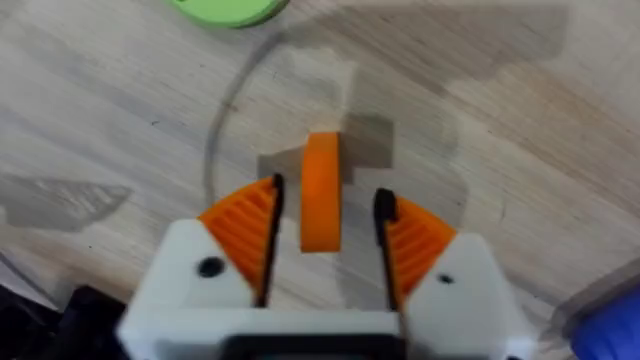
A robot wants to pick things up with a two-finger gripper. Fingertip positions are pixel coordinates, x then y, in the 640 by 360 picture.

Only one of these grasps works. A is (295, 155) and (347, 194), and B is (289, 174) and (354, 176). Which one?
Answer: B

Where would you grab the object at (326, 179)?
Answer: [[284, 191], [360, 189]]

